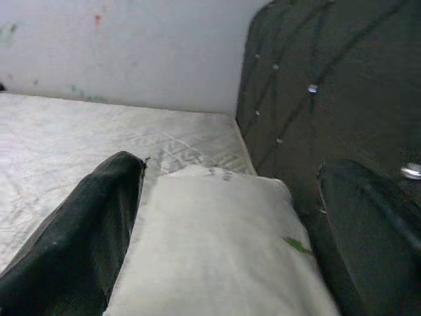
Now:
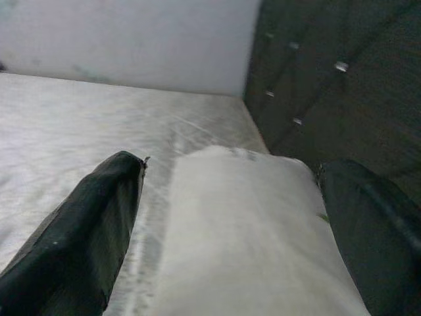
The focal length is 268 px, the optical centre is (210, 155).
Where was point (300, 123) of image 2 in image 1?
[281, 143]
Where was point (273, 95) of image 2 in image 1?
[259, 114]
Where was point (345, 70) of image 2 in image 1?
[314, 91]
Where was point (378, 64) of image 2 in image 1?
[341, 86]
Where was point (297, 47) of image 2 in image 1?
[277, 67]
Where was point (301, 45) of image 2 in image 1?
[280, 66]
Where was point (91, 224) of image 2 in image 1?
on the gripper
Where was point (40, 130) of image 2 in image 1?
[29, 149]
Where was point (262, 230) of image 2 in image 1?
[221, 253]
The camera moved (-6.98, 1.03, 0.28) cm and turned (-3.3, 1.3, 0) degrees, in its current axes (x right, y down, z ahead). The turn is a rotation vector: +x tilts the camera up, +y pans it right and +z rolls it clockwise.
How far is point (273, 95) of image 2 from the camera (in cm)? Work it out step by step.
Match in image 1: (259, 114)
Lens distortion: small
Without the rotation = (259, 114) rotated by (3.3, -1.3, 0) degrees = (253, 98)
Shift in x = 253 - 273 = -20 px
Pixels from centre = 253 - 210 = 43 px
Depth = (focal length · move right - pixels from centre · move ahead) / shift = (268 · (-6.98) - 43 · 0.28) / (-20) = (-1870.64 - 12.04) / (-20) = -1882.68 / (-20) = 94.1 cm
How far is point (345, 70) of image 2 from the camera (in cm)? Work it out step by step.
Match in image 1: (314, 91)
Lens distortion: small
Without the rotation = (314, 91) rotated by (3.3, -1.3, 0) degrees = (309, 75)
Shift in x = 309 - 345 = -36 px
Pixels from centre = 309 - 210 = 99 px
Depth = (focal length · move right - pixels from centre · move ahead) / shift = (268 · (-6.98) - 99 · 0.28) / (-36) = (-1870.64 - 27.72) / (-36) = -1898.36 / (-36) = 52.7 cm
